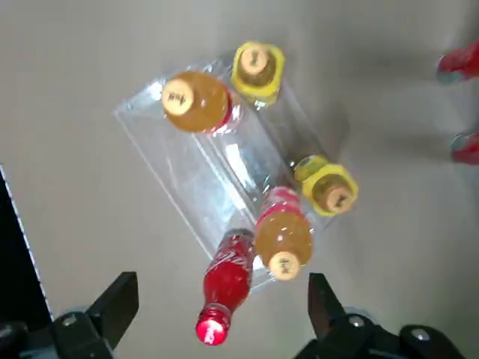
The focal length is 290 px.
What's the distance from my viewpoint to the cap at 283,265?
a: 140.7 cm
b: 26.6 cm
c: 46.3 cm
d: 80.7 cm
b: 26.6 cm
How wide is the cap at 283,265, for grasping purposes?
a: 2.8 cm
b: 1.4 cm
a: 2.8 cm
